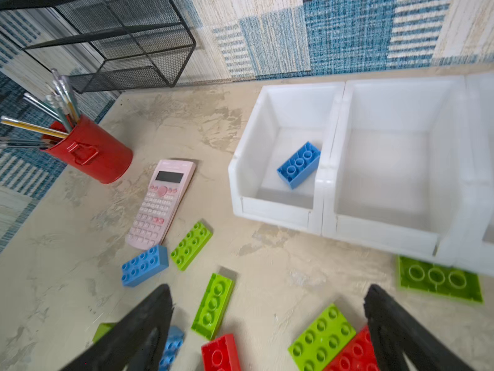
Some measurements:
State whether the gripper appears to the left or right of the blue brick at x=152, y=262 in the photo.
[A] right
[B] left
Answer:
A
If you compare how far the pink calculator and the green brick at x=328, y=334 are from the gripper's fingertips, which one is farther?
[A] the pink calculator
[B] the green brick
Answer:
A
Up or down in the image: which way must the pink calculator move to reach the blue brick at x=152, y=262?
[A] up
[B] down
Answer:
B
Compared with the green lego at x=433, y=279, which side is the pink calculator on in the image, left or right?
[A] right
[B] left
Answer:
B
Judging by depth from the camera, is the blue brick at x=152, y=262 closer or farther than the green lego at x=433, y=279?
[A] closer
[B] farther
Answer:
B
